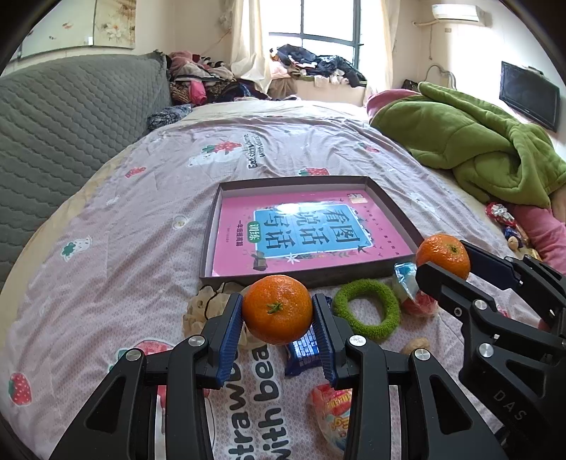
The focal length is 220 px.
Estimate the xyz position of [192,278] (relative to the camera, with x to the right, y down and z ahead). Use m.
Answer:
(-0.111, 0.046, 0.261)

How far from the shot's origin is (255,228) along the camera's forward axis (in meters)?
0.331

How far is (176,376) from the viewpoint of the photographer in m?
0.056

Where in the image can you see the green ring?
[368,308]

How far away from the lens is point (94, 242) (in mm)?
292

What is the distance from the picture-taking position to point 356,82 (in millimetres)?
2140

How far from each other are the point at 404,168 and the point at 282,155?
1.135 ft

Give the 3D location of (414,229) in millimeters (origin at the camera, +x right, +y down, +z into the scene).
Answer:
(202, -21, 283)

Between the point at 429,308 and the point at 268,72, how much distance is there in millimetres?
2616

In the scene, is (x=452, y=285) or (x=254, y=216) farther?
(x=254, y=216)

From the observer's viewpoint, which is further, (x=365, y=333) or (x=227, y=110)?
(x=227, y=110)

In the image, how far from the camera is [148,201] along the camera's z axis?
38.3cm

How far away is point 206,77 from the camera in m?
1.404

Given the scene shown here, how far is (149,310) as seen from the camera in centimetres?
22.0

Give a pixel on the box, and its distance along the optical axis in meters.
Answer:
[213,225], 0.310 meters

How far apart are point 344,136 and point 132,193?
2.159 feet

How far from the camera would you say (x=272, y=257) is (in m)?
0.285

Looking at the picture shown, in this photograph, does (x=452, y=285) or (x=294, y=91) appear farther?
(x=294, y=91)

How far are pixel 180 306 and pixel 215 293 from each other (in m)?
0.070
